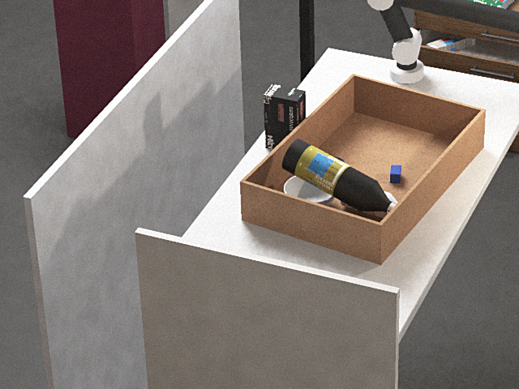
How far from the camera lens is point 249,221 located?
4.53 m

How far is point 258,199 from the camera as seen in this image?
447.4 cm

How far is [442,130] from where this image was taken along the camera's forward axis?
4.82 meters

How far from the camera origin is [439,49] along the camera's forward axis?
6.22m

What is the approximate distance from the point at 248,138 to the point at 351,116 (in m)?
1.50

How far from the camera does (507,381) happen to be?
527.2cm

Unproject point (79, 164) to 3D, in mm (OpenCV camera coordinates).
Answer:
(-458, -75, 4528)

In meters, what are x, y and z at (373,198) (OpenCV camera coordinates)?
(0.282, 0.011, 4.421)

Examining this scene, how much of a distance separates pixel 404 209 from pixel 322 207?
0.21 m

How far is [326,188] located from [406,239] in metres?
0.24

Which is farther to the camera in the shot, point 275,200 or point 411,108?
point 411,108

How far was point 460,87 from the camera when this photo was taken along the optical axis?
5.05 meters

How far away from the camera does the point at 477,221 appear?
5.94 meters

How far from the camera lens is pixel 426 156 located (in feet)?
15.60

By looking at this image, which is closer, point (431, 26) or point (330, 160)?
point (330, 160)

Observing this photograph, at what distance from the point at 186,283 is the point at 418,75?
1157mm

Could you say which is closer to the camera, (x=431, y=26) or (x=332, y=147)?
(x=332, y=147)

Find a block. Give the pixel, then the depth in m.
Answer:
(395, 173), 4.639 m
